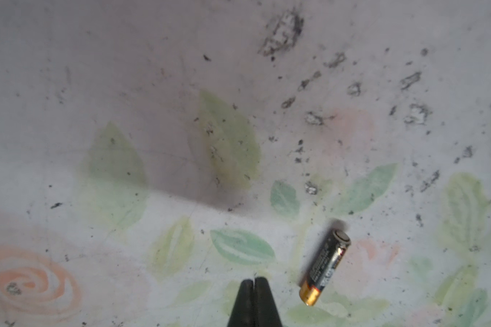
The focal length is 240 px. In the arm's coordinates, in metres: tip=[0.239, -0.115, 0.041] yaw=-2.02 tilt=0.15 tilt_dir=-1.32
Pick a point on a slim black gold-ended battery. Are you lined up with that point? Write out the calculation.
Slim black gold-ended battery: pixel (337, 242)
Going straight down, the gripper lands at: (246, 239)
Offset right in the image ≈ 0.046 m
Offset up in the image ≈ 0.000 m
Image right, in the arm's axes = (cos(yaw), sin(yaw)) = (cos(-2.02), sin(-2.02)) = (-0.434, -0.901)
Image up, in the arm's axes = (-sin(yaw), cos(yaw)) = (0.901, -0.434)
Move = offset right × image right + offset up × image up = 0.046 × (-0.434, -0.901) + 0.000 × (0.901, -0.434) = (-0.020, -0.041) m
New position = tip + move = (0.239, -0.115) + (-0.020, -0.041) = (0.219, -0.156) m
Length of the move = √((-0.020)² + (-0.041)²) = 0.046 m
Lined up (within 0.02 m)? 0.046 ≥ 0.02, so no
